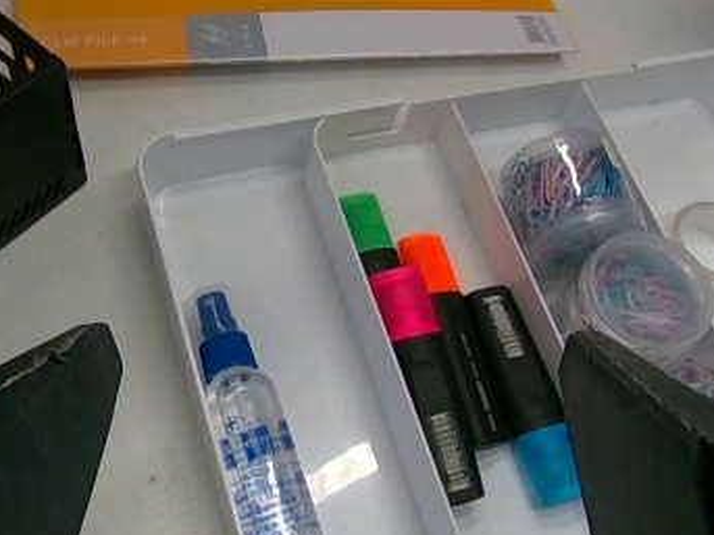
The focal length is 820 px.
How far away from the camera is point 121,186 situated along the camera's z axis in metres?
0.41

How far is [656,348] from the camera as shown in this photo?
1.174ft

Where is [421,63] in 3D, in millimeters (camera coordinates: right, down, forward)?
(38, -119, 476)

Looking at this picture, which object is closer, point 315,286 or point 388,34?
point 315,286

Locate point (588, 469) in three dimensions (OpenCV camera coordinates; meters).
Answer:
(0.038, 0.033, 0.133)

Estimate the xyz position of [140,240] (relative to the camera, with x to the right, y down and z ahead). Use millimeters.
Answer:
(-104, -13, 393)

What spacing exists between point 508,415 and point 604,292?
0.232ft

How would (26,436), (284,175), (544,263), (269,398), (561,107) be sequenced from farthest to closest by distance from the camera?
(561,107)
(284,175)
(544,263)
(269,398)
(26,436)

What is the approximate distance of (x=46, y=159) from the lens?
1.183 ft

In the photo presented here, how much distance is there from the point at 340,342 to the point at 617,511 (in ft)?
0.89

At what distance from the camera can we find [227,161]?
402 mm

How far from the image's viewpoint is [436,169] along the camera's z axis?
1.436 ft

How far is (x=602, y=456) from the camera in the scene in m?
0.12

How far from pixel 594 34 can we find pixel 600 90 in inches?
3.07

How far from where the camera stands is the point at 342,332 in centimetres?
38.7

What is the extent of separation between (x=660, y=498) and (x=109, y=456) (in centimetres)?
28.6

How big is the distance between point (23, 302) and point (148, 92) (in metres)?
0.13

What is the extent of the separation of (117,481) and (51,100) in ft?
0.52

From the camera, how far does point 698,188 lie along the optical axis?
0.47 metres

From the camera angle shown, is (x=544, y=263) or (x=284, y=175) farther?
(x=284, y=175)

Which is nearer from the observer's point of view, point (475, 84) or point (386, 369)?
point (386, 369)

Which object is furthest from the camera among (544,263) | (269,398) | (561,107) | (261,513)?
(561,107)

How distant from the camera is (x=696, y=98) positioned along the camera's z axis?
1.626ft
